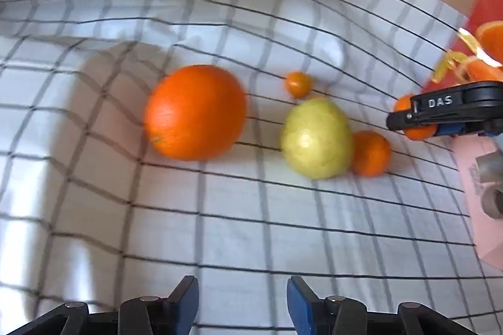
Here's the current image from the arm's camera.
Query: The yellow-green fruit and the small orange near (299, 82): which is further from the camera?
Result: small orange
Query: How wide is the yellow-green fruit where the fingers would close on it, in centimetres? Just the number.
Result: 5.8
